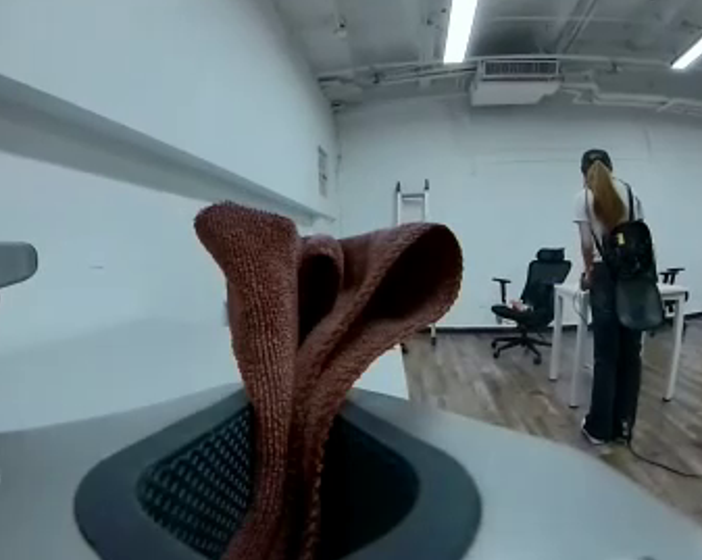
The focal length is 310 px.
The camera is separated from pixel column 438, row 100 by 3.53 m.
Pixel column 355, row 146 has a depth from the camera of 3.73 m.
A string stretched from pixel column 417, row 59 to pixel column 438, row 100 would measure 0.63 m.
The real-world distance between pixel column 540, row 257 and pixel column 355, row 146 is approximately 2.48 m.
Pixel column 167, row 159 and pixel column 411, row 163 sit about 3.04 m from each other.
Looking at pixel column 417, row 59 and pixel column 167, row 159, the one further back is pixel column 417, row 59.
When pixel column 540, row 257 and pixel column 380, row 21 are compared by camera distance, the farther is pixel column 540, row 257.
Seen from the camera, pixel column 411, row 163 lies at a depth of 3.64 m.
